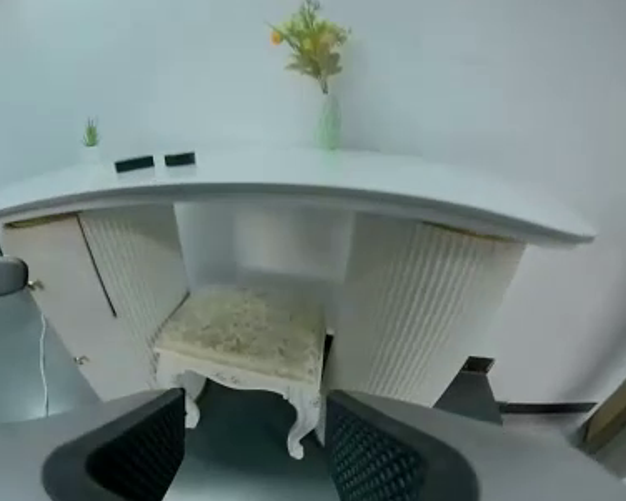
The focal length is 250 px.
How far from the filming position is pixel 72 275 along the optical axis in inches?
12.78

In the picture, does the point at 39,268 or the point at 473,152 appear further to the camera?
the point at 473,152

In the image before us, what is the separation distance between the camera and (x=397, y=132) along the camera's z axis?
65.5 cm

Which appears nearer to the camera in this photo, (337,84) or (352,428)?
(352,428)

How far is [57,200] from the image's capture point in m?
0.232

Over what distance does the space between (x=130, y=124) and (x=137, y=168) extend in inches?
23.69

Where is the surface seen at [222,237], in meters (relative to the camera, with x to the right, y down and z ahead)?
(-0.319, -0.050, 0.851)

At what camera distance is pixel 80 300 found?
0.351 m

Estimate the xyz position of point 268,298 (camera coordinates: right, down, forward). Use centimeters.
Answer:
(-10.4, 11.6, 58.8)

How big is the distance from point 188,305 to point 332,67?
2.182ft

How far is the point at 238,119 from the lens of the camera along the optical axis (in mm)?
682

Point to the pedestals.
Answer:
(243, 327)

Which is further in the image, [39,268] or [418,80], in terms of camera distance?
[418,80]

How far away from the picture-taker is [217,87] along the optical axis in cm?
64.0

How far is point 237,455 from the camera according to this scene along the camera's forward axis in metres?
0.563

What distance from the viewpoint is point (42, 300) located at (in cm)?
31.0

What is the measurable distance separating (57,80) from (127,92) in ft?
1.414

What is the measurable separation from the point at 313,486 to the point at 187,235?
884 mm
